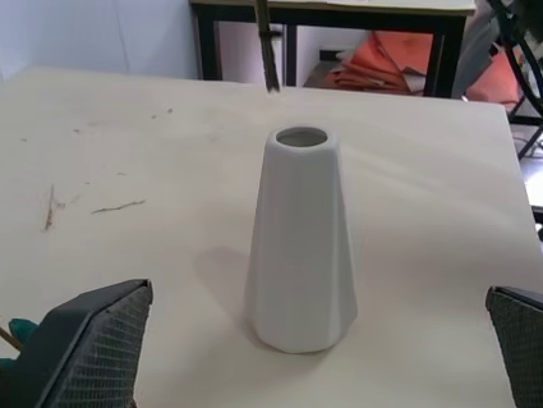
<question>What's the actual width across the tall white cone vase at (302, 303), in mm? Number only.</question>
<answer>58</answer>
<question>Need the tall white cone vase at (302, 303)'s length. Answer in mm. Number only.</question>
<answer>138</answer>
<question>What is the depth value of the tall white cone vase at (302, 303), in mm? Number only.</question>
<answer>310</answer>
